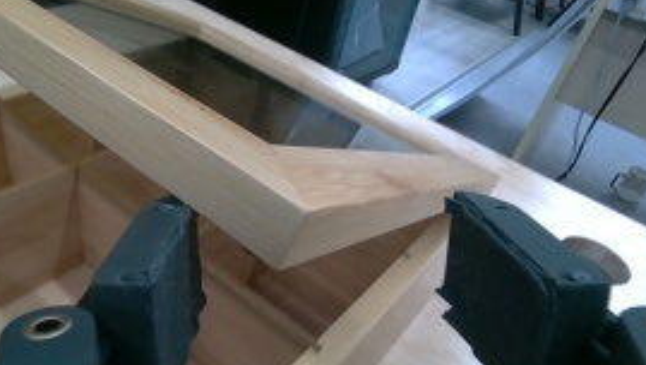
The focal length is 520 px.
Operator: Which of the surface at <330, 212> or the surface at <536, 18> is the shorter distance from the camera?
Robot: the surface at <330, 212>
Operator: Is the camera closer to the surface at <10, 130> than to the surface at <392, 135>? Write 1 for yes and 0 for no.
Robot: 1
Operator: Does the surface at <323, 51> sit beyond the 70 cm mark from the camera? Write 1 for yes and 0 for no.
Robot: 1
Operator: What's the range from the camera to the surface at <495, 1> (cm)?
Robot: ~371.1 cm
